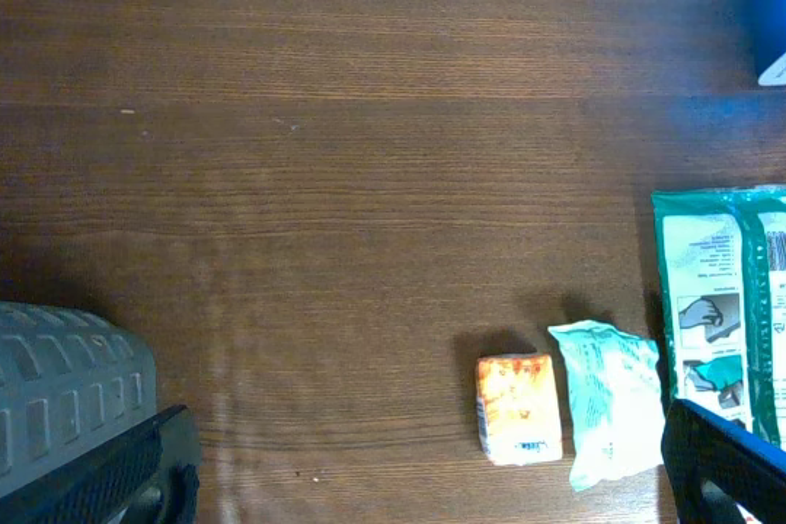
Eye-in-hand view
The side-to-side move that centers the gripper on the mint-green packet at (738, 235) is 235 millimetres right.
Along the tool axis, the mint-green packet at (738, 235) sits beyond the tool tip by 264 millimetres.
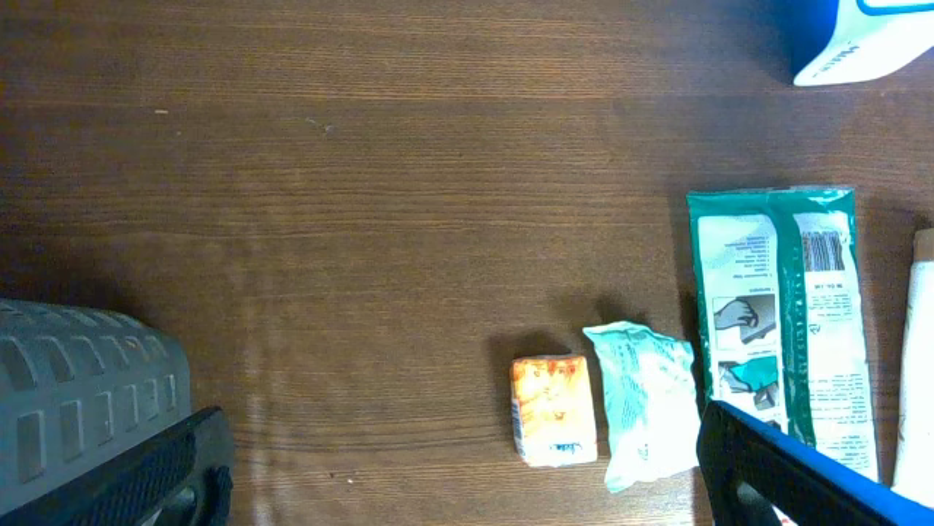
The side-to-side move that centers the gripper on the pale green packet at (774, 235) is 236 millimetres right.
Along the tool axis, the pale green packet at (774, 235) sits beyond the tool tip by 265 millimetres.
